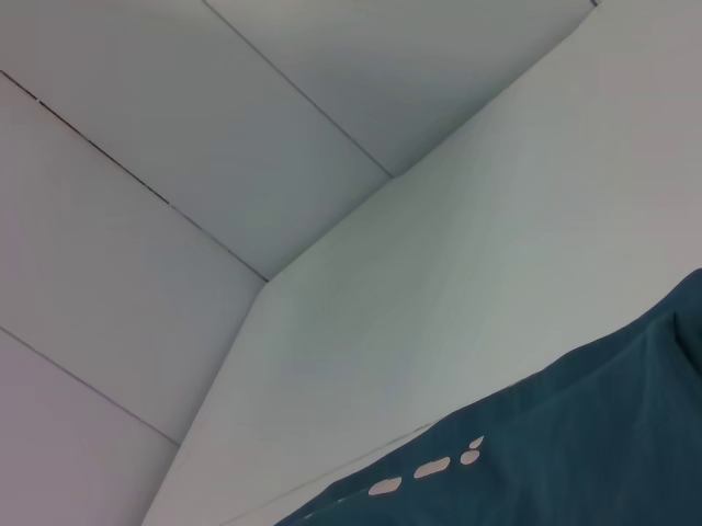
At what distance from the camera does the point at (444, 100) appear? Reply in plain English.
I'd say 36.9 inches.

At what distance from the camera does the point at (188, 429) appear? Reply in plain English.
I'd say 40.9 inches.

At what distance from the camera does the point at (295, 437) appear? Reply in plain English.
I'd say 27.8 inches.

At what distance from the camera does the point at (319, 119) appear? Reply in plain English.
I'd say 39.2 inches.

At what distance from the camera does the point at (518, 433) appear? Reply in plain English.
I'd say 16.2 inches.

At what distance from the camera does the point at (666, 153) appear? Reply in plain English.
I'd say 20.1 inches.

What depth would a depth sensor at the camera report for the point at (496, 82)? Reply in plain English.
35.7 inches, roughly.

